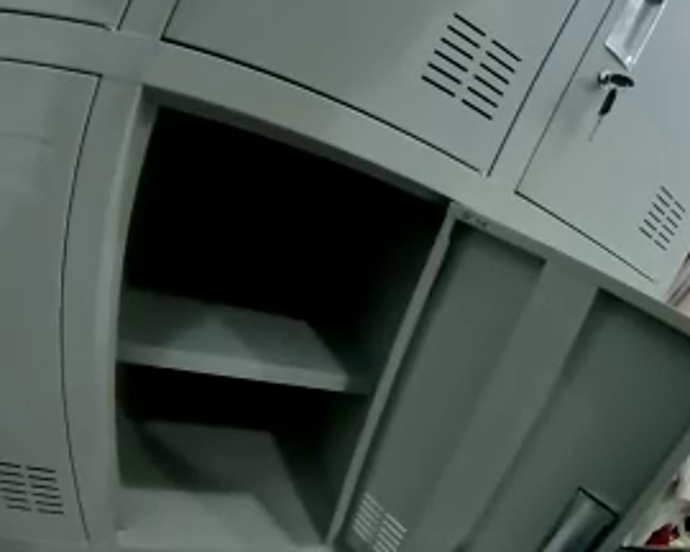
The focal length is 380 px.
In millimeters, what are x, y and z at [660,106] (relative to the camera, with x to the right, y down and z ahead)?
(299, -206, 321)

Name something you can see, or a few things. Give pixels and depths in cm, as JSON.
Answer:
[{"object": "door", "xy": [550, 407], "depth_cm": 23.4}]

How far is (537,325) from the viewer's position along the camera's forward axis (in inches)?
9.93

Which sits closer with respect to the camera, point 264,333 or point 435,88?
point 435,88

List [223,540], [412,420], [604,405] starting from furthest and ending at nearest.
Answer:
[223,540]
[412,420]
[604,405]

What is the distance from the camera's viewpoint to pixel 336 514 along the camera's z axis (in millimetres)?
412

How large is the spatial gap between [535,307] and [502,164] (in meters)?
0.135

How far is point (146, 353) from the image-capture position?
14.47 inches

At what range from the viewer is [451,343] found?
31.9 cm

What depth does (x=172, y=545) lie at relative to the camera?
374 mm

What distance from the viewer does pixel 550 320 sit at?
24.5 cm

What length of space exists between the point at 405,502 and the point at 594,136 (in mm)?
409

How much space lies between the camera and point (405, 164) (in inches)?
12.23

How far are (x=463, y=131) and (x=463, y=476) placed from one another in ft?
0.942

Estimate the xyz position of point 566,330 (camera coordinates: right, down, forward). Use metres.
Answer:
(0.147, 0.031, 0.233)

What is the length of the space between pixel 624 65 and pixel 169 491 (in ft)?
2.229

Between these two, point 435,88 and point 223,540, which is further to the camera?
point 223,540

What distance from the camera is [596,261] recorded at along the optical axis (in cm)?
36.5
